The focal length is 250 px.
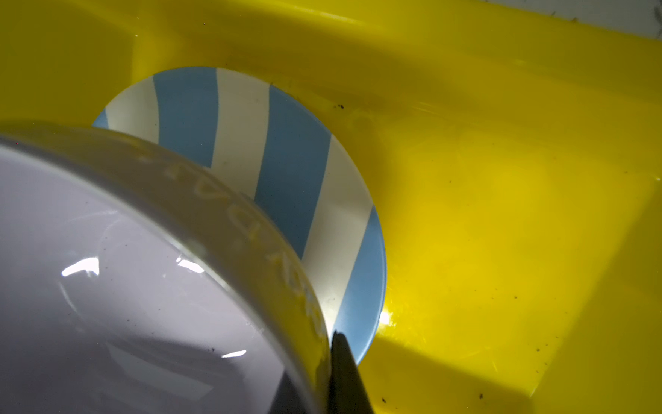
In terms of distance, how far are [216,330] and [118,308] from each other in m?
0.04

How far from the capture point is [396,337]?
191 millimetres

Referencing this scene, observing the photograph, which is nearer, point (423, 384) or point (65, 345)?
point (65, 345)

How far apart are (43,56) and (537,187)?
0.914 ft

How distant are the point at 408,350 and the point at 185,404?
0.482 feet

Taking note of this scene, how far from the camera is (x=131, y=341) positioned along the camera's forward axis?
11.6 cm

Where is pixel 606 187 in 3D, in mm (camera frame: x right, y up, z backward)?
(154, 10, -148)

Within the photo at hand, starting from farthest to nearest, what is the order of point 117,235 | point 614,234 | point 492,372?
point 492,372 > point 614,234 > point 117,235

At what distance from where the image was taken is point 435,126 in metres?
0.15

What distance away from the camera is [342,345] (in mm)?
85

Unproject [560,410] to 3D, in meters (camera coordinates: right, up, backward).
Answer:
(0.144, -0.120, -0.166)

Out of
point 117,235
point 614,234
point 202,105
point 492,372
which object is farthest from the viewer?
point 492,372

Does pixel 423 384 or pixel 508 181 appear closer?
pixel 508 181

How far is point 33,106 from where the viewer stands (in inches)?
4.98

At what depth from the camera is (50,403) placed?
10.5 centimetres

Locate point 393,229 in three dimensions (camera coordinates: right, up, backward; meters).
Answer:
(0.041, -0.014, -0.172)

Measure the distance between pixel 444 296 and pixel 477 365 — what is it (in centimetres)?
5.5

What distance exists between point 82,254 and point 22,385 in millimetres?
57

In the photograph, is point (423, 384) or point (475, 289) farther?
point (423, 384)

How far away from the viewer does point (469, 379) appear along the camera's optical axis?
18.9 cm

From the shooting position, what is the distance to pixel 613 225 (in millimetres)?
152

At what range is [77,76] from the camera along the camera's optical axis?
0.14m

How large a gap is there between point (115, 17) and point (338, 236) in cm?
18.4
